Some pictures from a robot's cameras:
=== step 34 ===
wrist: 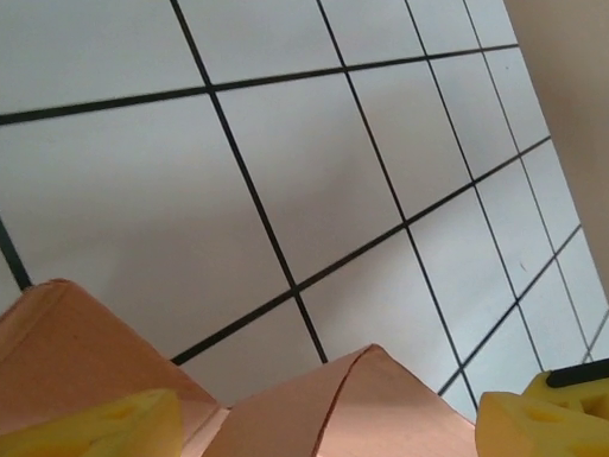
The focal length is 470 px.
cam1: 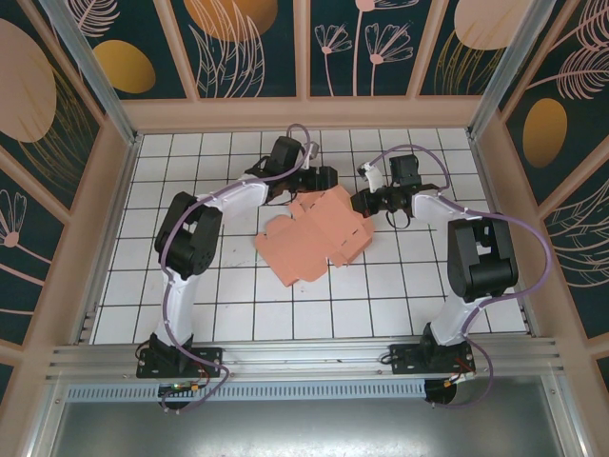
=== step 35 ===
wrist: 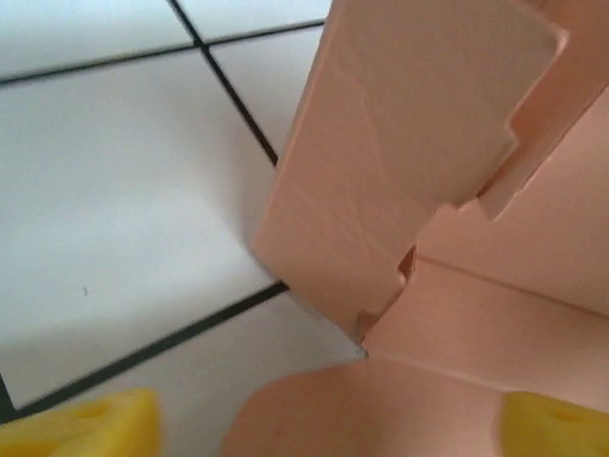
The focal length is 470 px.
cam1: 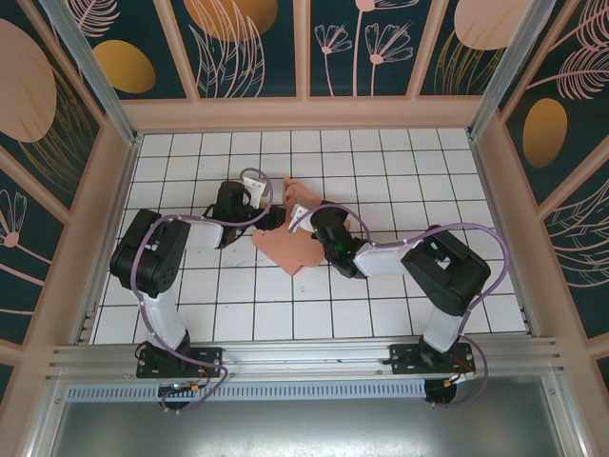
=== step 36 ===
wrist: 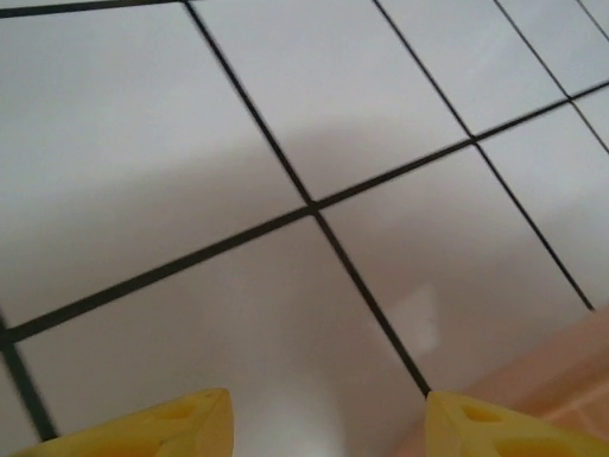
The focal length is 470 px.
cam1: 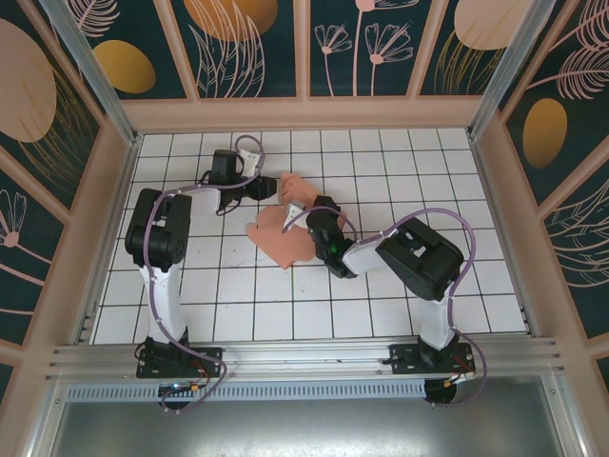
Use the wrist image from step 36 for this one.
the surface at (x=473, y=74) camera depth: 24.5 cm
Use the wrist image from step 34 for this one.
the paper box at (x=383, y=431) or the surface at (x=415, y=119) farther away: The surface at (x=415, y=119)
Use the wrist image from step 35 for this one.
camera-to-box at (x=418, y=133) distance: 8.7 cm
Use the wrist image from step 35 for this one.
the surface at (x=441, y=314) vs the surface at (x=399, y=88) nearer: The surface at (x=399, y=88)
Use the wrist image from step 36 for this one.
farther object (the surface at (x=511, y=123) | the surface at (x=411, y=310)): The surface at (x=511, y=123)
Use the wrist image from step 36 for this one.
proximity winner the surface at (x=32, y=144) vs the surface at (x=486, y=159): The surface at (x=32, y=144)
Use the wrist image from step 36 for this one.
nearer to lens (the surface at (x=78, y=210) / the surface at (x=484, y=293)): The surface at (x=78, y=210)
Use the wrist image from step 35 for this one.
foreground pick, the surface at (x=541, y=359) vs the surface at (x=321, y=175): The surface at (x=321, y=175)
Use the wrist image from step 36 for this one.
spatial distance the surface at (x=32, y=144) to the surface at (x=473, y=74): 20.6 cm
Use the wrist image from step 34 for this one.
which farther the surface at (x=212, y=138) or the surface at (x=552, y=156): The surface at (x=552, y=156)
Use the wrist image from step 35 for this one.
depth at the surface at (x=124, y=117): 16.0 cm
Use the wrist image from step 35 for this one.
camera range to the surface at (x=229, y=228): 15.1 cm
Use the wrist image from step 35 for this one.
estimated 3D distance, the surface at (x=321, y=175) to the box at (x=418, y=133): 2.8 cm
